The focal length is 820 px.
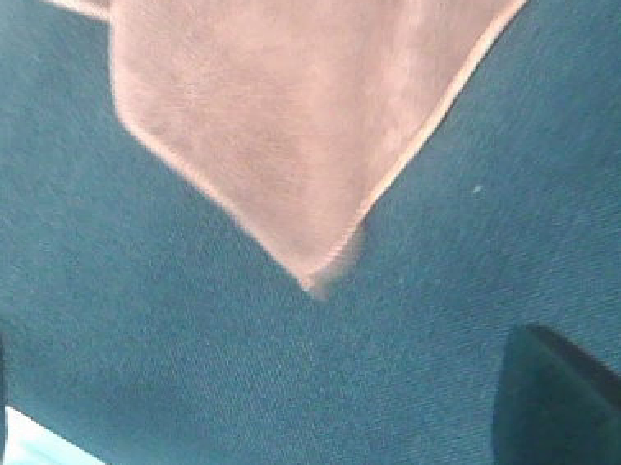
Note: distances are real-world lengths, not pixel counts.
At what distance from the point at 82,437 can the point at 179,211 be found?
0.410 ft

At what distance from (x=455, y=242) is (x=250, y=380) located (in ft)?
0.367

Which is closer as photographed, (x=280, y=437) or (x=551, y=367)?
(x=551, y=367)

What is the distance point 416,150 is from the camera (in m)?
0.345

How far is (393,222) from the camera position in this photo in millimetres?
355

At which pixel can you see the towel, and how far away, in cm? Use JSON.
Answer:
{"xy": [283, 20], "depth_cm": 33.8}

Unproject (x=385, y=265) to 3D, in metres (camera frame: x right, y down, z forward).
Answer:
(0.032, 0.014, 0.359)

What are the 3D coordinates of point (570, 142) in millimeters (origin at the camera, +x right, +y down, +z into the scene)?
(104, -37, 338)

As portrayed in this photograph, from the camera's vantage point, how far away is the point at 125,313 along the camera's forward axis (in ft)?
1.254

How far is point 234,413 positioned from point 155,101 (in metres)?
0.147

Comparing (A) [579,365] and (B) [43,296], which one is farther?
(B) [43,296]

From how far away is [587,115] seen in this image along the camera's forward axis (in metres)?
0.335

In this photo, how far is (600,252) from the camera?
34.5 centimetres

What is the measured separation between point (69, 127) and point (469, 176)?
17.9 centimetres

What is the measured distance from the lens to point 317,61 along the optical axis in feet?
1.118

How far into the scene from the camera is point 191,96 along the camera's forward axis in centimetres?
35.2

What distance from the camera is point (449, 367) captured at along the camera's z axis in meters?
0.364

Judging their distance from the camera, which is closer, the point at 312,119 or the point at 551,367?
the point at 551,367
